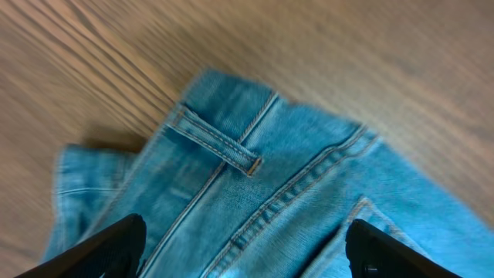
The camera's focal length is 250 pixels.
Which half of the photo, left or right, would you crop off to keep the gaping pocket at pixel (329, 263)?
left
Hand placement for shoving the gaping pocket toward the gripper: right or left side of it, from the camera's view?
right
